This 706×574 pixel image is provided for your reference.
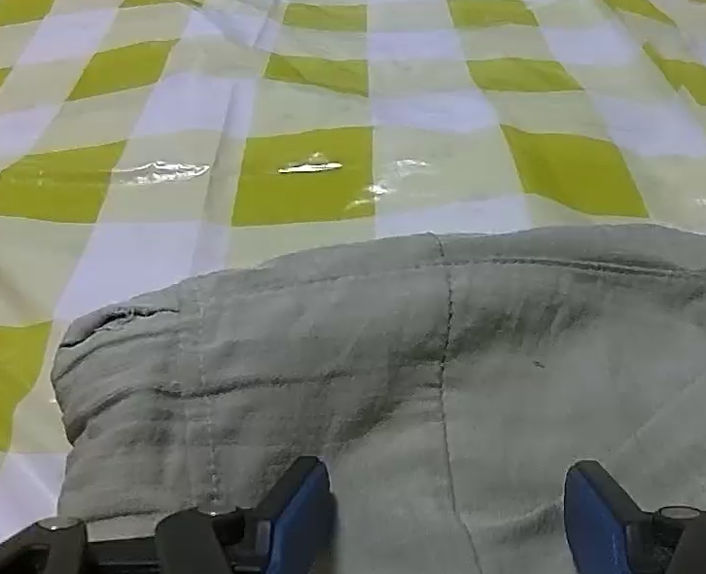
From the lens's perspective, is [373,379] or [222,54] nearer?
[373,379]

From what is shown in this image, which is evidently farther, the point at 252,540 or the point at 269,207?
the point at 269,207

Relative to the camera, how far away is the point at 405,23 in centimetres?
44.3

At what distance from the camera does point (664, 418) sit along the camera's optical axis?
0.159 m

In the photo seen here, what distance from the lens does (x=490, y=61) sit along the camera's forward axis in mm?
389

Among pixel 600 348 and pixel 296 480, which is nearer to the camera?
pixel 296 480

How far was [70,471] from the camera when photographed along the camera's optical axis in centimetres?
15.0

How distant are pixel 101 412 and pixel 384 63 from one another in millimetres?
286

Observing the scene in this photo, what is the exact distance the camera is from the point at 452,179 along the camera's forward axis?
275 millimetres

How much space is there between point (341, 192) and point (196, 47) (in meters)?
0.163

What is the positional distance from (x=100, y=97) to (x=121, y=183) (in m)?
0.085

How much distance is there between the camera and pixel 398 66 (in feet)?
1.263

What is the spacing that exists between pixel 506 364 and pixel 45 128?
0.856 feet

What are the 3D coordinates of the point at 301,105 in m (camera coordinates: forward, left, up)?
(0.325, 0.024, 0.083)

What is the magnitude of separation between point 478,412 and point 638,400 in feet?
0.139

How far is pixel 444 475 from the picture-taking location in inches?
6.06

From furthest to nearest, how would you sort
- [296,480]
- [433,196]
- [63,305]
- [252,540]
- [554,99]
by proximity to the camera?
[554,99] → [433,196] → [63,305] → [296,480] → [252,540]

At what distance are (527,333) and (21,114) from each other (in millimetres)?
291

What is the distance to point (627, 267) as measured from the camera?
192 mm

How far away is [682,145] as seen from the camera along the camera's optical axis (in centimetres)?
30.9

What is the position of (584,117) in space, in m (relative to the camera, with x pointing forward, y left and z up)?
(0.327, -0.109, 0.082)

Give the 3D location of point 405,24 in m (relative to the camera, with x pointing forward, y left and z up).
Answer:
(0.443, -0.031, 0.168)

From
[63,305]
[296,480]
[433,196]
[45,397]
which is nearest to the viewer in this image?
[296,480]
